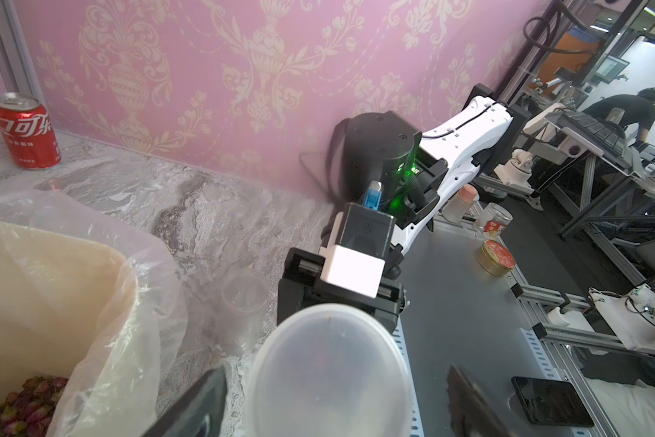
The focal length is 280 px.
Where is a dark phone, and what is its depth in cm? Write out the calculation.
Pixel: (552, 402)
Edges: (550, 426), (554, 380)
Size in the image = sqrt((554 - 550)**2 + (426 - 380)**2) = 46 px
True size ~ 9.7 cm
Distance from the camera = focal length * true size / size in the image = 280 * 9.7 / 46 = 59.0 cm
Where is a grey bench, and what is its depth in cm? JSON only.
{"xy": [460, 300], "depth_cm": 68.3}
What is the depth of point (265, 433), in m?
0.091
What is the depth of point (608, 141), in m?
0.555
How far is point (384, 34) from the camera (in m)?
0.586
